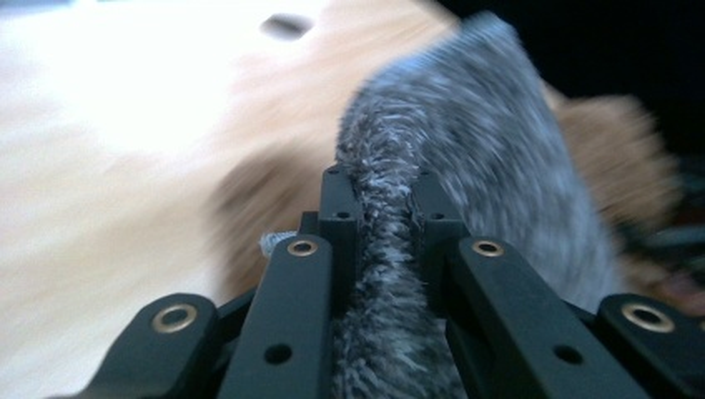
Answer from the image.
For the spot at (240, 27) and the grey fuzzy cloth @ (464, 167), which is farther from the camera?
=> spot at (240, 27)
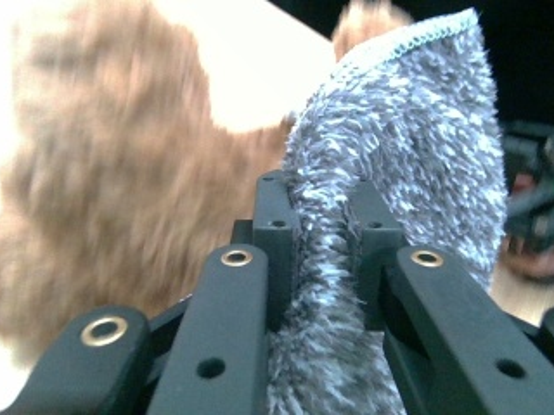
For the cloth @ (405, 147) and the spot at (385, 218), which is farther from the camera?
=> cloth @ (405, 147)
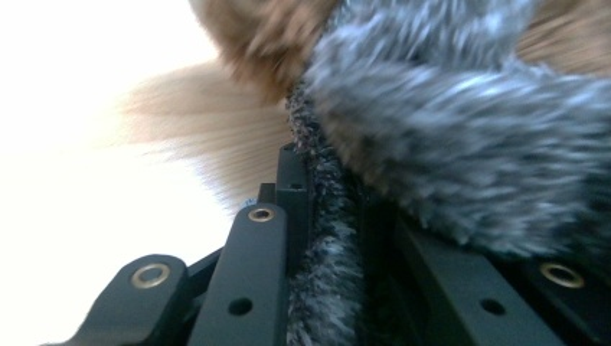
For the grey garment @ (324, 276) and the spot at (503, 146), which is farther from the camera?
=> grey garment @ (324, 276)
